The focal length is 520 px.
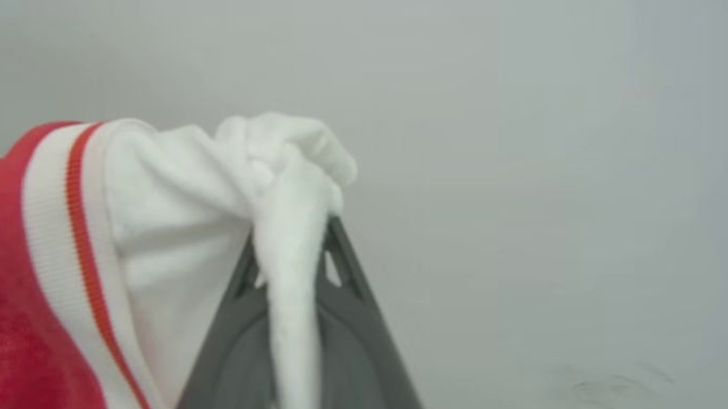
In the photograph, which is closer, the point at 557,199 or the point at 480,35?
the point at 480,35

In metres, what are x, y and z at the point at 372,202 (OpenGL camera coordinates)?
(0.007, 0.003, -0.494)

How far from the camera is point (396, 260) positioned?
520 millimetres

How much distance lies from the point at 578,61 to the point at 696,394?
36.2cm

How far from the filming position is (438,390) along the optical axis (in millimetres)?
592

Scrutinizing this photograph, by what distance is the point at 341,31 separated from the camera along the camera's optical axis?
1.392ft

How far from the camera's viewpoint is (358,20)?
0.419m

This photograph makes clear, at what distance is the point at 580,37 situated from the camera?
15.95 inches

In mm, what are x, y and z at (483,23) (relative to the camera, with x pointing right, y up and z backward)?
(91, 139, -410)

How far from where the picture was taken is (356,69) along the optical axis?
0.438 m

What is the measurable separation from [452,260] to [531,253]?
2.78 inches

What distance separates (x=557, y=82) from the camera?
0.423 meters

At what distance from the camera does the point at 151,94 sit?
47.2 cm

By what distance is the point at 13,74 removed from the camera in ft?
1.581

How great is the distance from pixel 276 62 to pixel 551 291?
330 millimetres

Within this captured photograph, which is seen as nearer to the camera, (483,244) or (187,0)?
(187,0)

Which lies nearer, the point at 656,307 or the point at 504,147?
the point at 504,147

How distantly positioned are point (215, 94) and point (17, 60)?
215 millimetres

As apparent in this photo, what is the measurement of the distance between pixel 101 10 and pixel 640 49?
0.446 metres

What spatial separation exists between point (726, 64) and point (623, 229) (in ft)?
0.495

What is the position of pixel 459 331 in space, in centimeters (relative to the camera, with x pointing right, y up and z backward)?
(9.6, -13.0, -55.1)
